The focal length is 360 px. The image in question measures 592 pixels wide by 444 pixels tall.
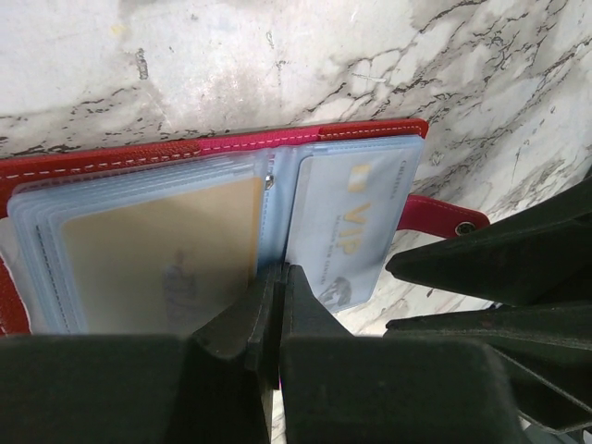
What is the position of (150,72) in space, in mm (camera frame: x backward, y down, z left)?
(-86, -37, 36)

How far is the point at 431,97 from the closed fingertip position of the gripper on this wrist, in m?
0.10

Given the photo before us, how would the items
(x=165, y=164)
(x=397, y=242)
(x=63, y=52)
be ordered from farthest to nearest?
(x=397, y=242)
(x=165, y=164)
(x=63, y=52)

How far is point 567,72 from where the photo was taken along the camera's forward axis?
0.729 ft

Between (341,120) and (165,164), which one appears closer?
(165,164)

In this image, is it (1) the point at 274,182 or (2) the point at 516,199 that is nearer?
(1) the point at 274,182

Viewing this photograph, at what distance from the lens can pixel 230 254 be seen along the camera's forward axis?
0.382 ft

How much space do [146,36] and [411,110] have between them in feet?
0.36

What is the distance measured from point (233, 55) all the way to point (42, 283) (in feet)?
0.24

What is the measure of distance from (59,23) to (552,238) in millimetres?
177

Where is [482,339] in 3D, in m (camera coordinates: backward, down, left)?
(-0.136, 0.043, -0.069)

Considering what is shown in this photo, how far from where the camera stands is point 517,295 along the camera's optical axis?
0.18 m

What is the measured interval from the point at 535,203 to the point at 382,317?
193 mm

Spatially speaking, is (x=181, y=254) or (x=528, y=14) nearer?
(x=181, y=254)

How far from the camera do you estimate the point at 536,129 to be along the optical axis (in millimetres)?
242

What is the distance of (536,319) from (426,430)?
12.4 cm

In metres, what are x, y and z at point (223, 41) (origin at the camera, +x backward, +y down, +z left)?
(-0.092, -0.048, 0.019)

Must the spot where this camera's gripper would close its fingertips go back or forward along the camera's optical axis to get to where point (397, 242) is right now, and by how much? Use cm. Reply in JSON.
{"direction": "forward", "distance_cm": 6.0}

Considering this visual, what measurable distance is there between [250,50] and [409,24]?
0.208 ft

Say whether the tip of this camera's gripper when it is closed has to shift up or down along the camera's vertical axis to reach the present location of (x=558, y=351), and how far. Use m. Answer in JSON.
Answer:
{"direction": "down", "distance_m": 0.028}

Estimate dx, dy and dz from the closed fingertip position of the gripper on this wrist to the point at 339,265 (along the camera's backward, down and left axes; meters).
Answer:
(-0.014, -0.002, -0.025)

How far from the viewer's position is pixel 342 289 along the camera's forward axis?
176 mm

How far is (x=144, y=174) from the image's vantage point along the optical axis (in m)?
0.09

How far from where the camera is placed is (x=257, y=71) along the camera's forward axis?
0.10m

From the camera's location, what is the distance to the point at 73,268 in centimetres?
8.6

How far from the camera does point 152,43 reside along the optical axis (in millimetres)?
83

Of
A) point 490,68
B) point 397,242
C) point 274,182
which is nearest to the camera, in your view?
point 274,182
